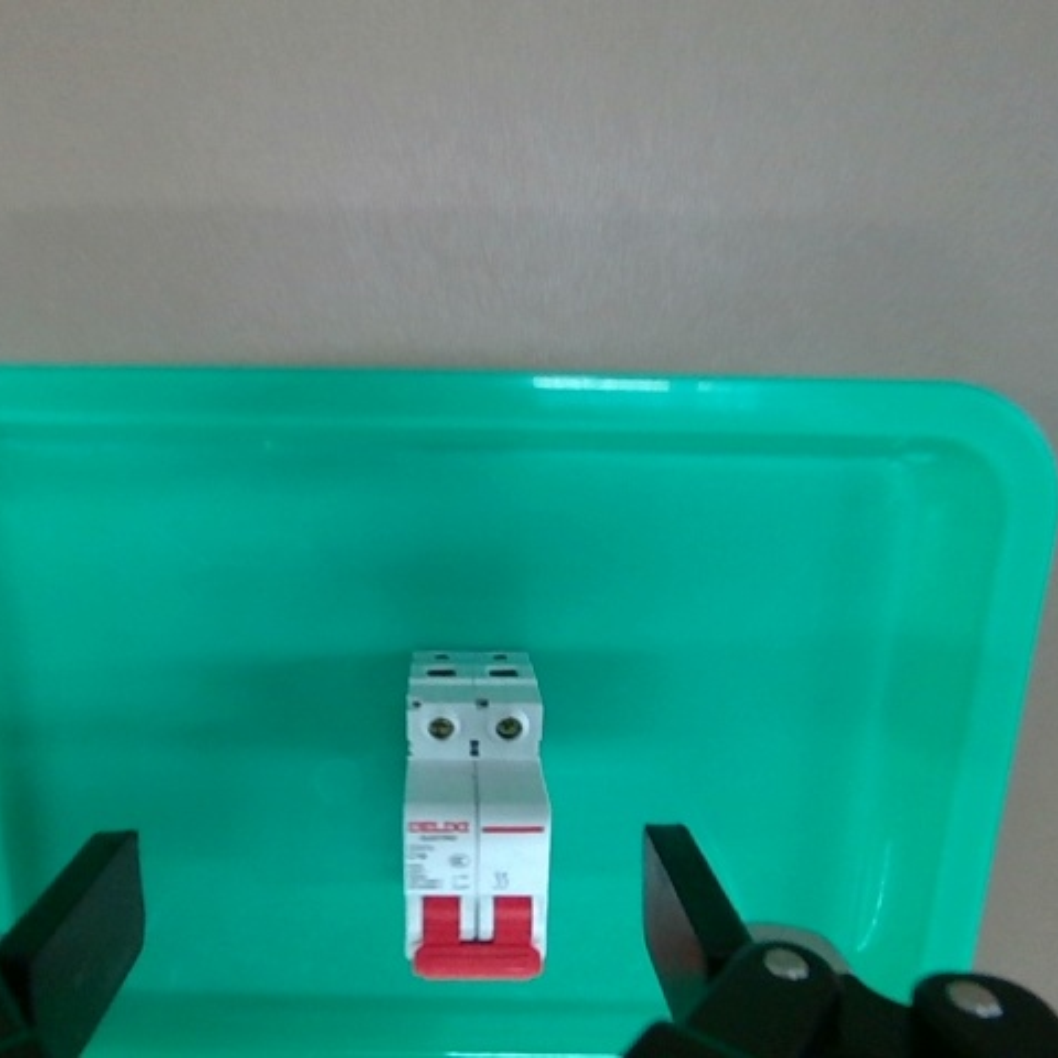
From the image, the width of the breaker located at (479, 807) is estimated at 3.5 centimeters.
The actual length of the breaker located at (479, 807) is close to 8.7 centimeters.
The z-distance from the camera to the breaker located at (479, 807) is 20.6 centimeters.
